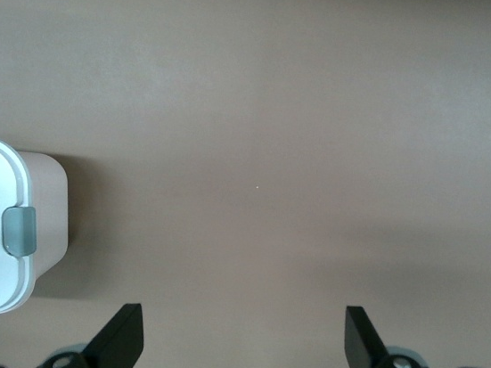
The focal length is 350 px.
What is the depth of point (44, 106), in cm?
56.9
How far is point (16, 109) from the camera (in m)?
0.570
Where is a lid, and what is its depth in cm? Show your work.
Position in the image: (10, 219)
Edge pixels: (9, 147), (9, 309)
Span in the image = 309 - 147 = 162 px
Physical span: about 22.3 cm
Depth = focal length * physical span / span in the image = 350 * 22.3 / 162 = 48.2 cm
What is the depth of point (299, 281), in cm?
61.6
